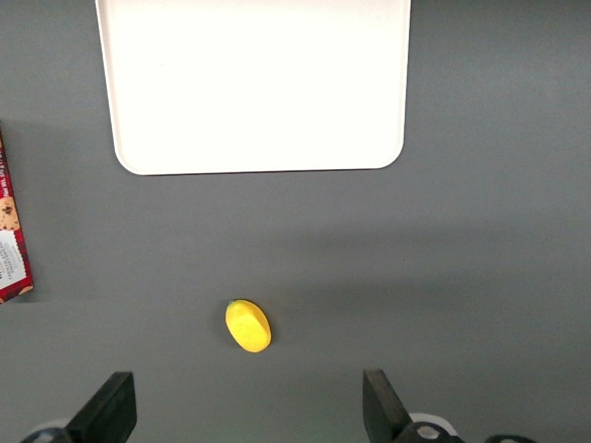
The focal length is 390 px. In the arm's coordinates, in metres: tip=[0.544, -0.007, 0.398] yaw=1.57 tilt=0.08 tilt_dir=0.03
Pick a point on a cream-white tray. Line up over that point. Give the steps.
Cream-white tray: at (252, 87)
Where the gripper would land: (263, 215)
Gap right in the picture: about -0.011 m
Gap up in the picture: about 0.166 m
Picture right, in the arm's axes = (cos(yaw), sin(yaw)) = (cos(1.57), sin(1.57)) = (0.001, 1.000)
Picture up, in the arm's axes = (-sin(yaw), cos(yaw)) = (-1.000, 0.001)
Move = gap right * picture right + gap up * picture up = -0.011 * (0.001, 1.000) + 0.166 * (-1.000, 0.001) = (-0.166, -0.011) m
Target = tip + move = (0.544, -0.007) + (-0.166, -0.011) = (0.378, -0.018) m
Distance to move = sqrt((-0.166)^2 + (-0.011)^2) = 0.166 m
Already lined up (within 0.02 m)? 0.166 >= 0.02, so no
